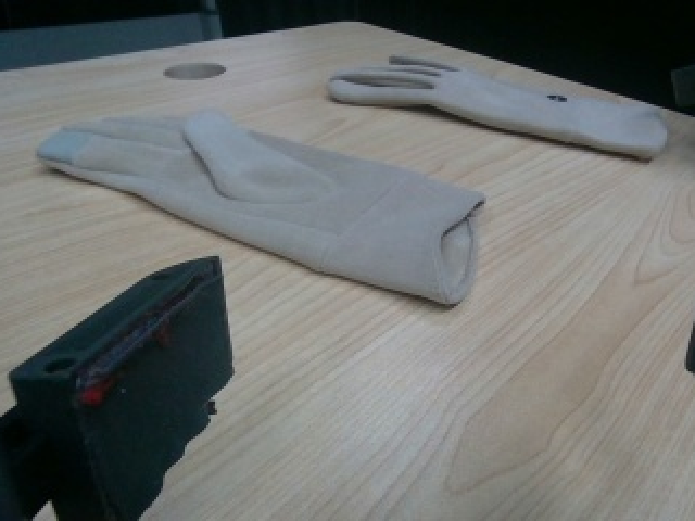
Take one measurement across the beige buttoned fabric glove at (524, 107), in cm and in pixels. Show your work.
Physical size ~ 24.7 cm
Opposite edges: (337, 72), (666, 134)
Apparent size = sqrt((666 - 337)**2 + (134 - 72)**2) = 335 px
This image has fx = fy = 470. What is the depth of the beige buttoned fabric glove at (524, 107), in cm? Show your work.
Depth = focal length * physical size / apparent size = 470 * 24.7 / 335 = 34.7 cm
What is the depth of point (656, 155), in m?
0.309
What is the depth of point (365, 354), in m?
0.167
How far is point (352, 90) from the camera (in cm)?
35.6
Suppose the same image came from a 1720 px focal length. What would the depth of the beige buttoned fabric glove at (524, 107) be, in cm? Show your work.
Depth = focal length * physical size / apparent size = 1720 * 24.7 / 335 = 126.8 cm
